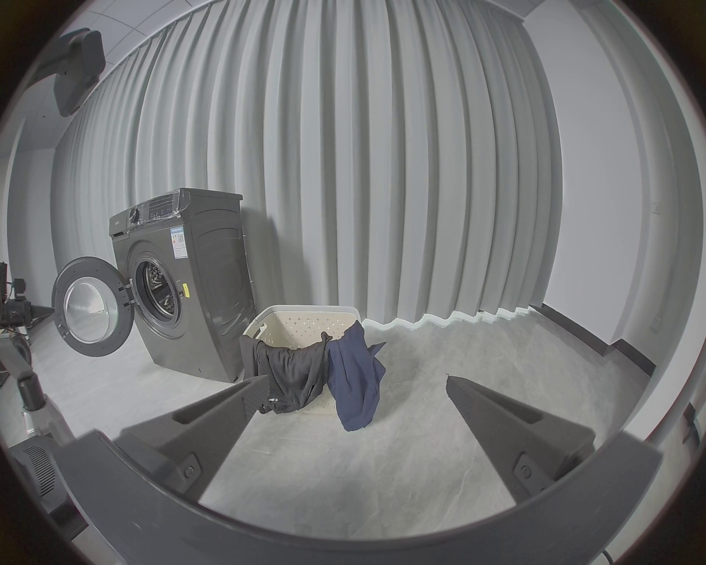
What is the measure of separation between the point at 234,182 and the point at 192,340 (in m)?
0.922

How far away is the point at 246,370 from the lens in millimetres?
536

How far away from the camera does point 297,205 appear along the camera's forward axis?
1046 millimetres

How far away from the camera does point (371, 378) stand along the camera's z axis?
496 millimetres

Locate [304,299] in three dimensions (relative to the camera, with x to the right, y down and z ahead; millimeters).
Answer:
(-324, 114, 1227)

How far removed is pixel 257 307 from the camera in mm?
1134

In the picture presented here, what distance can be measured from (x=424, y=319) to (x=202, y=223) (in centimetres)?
138.0

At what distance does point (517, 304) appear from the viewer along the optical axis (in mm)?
1283

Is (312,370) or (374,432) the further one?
(374,432)

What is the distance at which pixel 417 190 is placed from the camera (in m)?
0.994

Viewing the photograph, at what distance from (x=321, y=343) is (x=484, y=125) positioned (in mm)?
1483

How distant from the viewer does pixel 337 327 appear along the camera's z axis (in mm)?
778

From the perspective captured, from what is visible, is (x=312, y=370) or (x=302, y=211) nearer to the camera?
(x=312, y=370)

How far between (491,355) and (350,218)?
111.3cm

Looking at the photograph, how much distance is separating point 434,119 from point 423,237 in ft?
2.371

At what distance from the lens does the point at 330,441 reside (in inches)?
21.25

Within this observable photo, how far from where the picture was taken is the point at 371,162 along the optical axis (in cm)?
97.1

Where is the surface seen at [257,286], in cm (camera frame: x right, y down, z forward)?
(-59.6, 2.8, 110.4)

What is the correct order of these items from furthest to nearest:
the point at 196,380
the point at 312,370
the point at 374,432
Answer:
the point at 196,380
the point at 374,432
the point at 312,370

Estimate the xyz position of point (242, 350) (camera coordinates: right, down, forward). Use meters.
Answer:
(-0.354, 0.218, 0.536)

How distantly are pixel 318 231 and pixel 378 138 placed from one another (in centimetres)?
62.9

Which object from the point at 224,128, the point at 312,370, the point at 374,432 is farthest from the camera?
the point at 224,128

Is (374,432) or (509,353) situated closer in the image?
(374,432)
